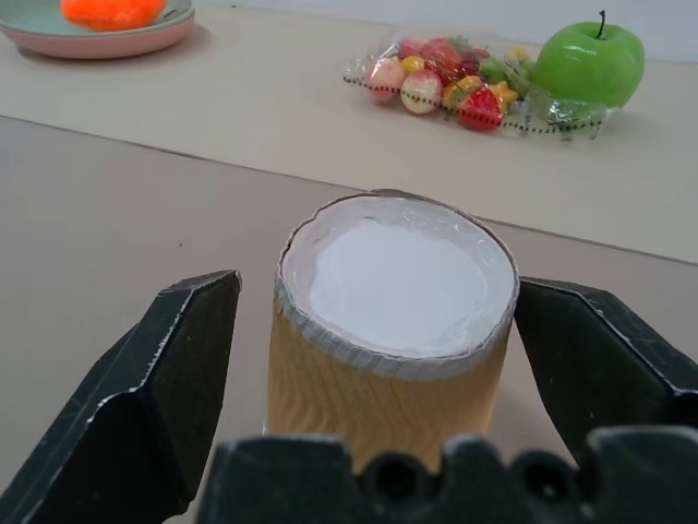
Query: Distance of the lone cup located at 393,329 from the lens? Use m.
Result: 0.08
Query: Report the depth value at the spot at 651,421. Use m.
Result: 0.06
Query: From this vantage point, how far off is the spot at 278,411? Use m.
Result: 0.10
Query: Depth estimate for the spot at 524,306, please. Use m.
Result: 0.10
Query: Work out whether the spot at 413,58 or the spot at 107,19 is the more distant one.
Result: spot at 107,19
